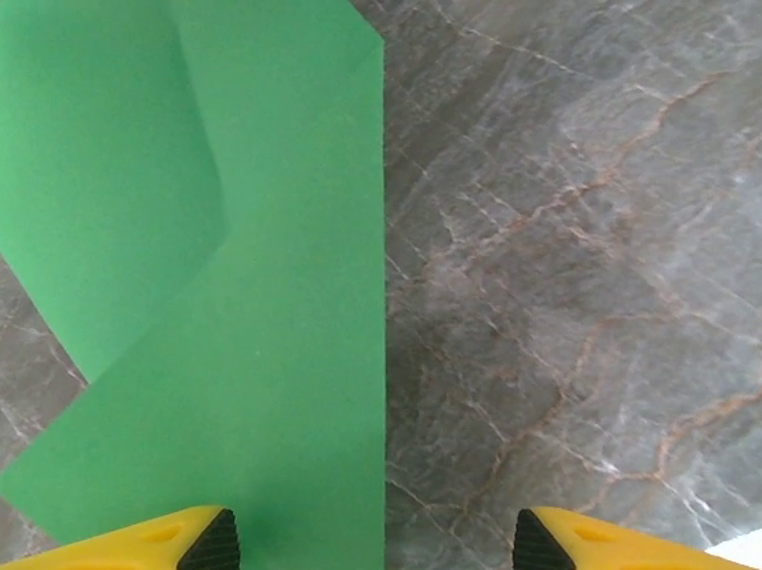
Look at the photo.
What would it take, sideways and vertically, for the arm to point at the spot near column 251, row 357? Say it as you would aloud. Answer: Twenty-nine millimetres to the left and thirteen millimetres up
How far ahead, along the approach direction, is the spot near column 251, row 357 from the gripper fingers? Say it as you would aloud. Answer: Forty millimetres
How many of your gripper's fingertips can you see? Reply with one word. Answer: Two
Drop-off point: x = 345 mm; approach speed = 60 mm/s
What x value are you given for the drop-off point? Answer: 345 mm
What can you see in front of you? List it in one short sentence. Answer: I can see a folded green sheet, a grey veined marble-look surface, a bit of something white at the edge, and my two yellow gripper fingers.
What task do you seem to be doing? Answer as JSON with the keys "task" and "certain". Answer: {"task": "folding or unfolding a flat sheet", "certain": false}
